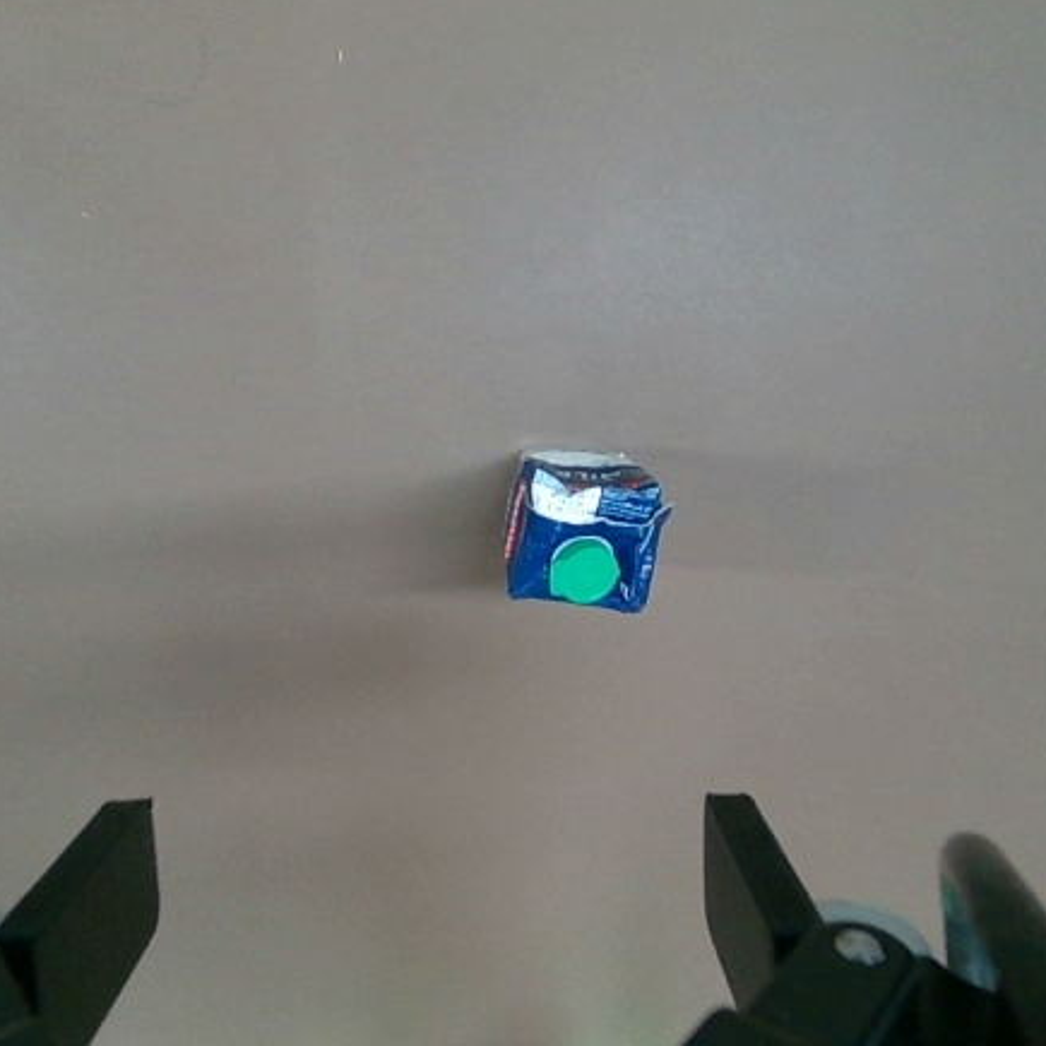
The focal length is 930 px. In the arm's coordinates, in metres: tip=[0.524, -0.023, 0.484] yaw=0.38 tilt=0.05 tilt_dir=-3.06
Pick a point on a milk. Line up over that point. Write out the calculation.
Milk: pixel (583, 537)
Spot straight below the gripper: (500, 486)
Offset right in the image ≈ 0.045 m
Offset up in the image ≈ -0.001 m
Image right, in the arm's axes = (cos(yaw), sin(yaw)) = (cos(0.38), sin(0.38)) = (0.929, 0.371)
Image up, in the arm's axes = (-sin(yaw), cos(yaw)) = (-0.371, 0.929)
Move = offset right × image right + offset up × image up = 0.045 × (0.929, 0.371) + (-0.001) × (-0.371, 0.929) = (0.042, 0.016) m
Goal = tip + move = (0.524, -0.023) + (0.042, 0.016) = (0.566, -0.007) m
Length of the move = √(0.042² + 0.016²) = 0.045 m
Lined up to begin with (within 0.02 m)? 0.045 ≥ 0.02, so no
